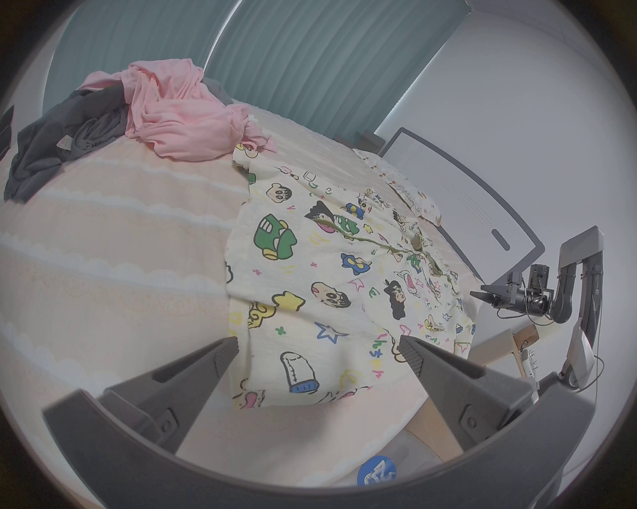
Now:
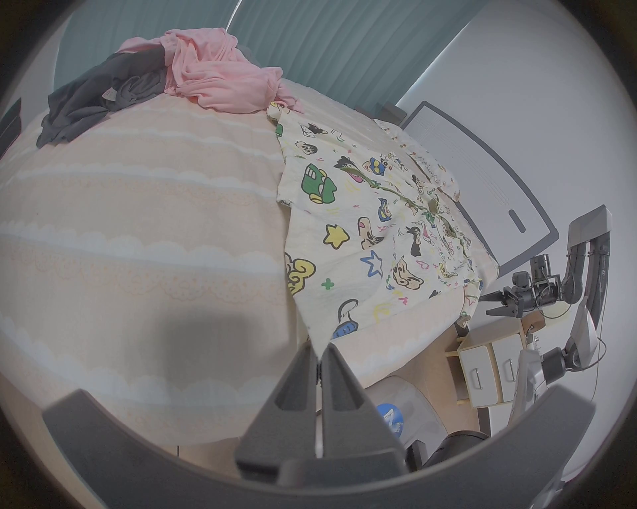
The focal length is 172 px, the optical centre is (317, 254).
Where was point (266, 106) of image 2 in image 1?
[231, 149]
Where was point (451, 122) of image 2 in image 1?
[429, 146]
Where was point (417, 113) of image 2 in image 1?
[395, 140]
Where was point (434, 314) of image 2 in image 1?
[418, 387]
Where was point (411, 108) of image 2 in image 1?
[389, 135]
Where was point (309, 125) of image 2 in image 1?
[279, 169]
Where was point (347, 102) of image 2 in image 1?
[327, 132]
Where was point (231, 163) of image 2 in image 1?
[173, 245]
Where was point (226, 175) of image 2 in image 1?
[166, 265]
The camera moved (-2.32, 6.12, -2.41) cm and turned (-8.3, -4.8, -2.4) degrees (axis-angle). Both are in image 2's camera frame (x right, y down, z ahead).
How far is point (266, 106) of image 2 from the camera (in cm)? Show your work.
In image 1: (231, 149)
Lens distortion: too large to triangulate
Depth ≈ 26.6 cm
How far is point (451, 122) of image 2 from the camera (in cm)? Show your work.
In image 1: (429, 146)
Lens distortion: too large to triangulate
Depth ≈ 89.2 cm
